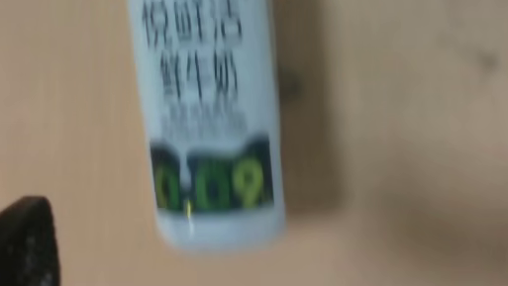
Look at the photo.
Prompt: how do i move the hand so it points straight at the bottle near (203, 41), left/right and up/down
(Unit: millimetres) Tell me briefly.
Response: You'd go 23 mm left and 5 mm up.

Prompt: What distance along the pointing axis separates the jaws from the bottle near (203, 41), in millimetres? Tell me briefly.
Response: Estimated 94 mm.

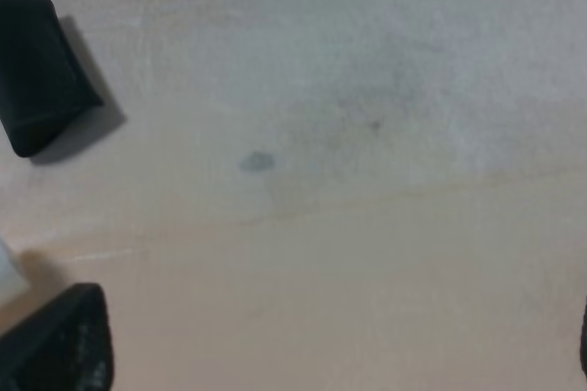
Prompt: What distance along the pointing axis separates the jaws from the small dark stain near (256, 163), in millimetres? Tell me briefly.
Response: Estimated 329 mm.

